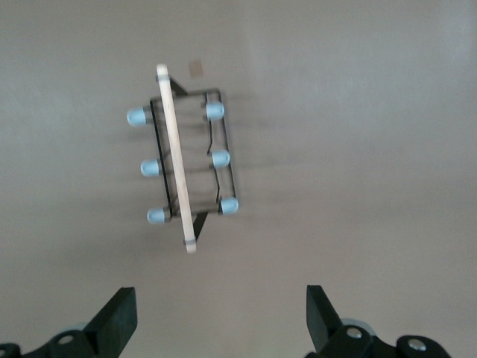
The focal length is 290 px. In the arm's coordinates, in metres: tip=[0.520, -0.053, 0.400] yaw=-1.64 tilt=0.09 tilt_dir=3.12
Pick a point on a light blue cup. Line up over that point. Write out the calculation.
Light blue cup: pixel (214, 108)
Spot straight below the gripper: (234, 178)
Offset right in the picture ~ -0.023 m
Offset up in the picture ~ 0.122 m
Picture right, in the arm's axes = (cos(yaw), sin(yaw)) = (cos(-1.64), sin(-1.64)) = (-0.069, -0.998)
Picture up, in the arm's axes = (-sin(yaw), cos(yaw)) = (0.998, -0.069)
Move = offset right * picture right + offset up * picture up = -0.023 * (-0.069, -0.998) + 0.122 * (0.998, -0.069) = (0.123, 0.015) m
Target = tip + move = (0.520, -0.053) + (0.123, 0.015) = (0.643, -0.038) m
Distance to move = sqrt(0.123**2 + 0.015**2) = 0.124 m
Lined up before the move (within 0.02 m)? 0.124 >= 0.02, so no
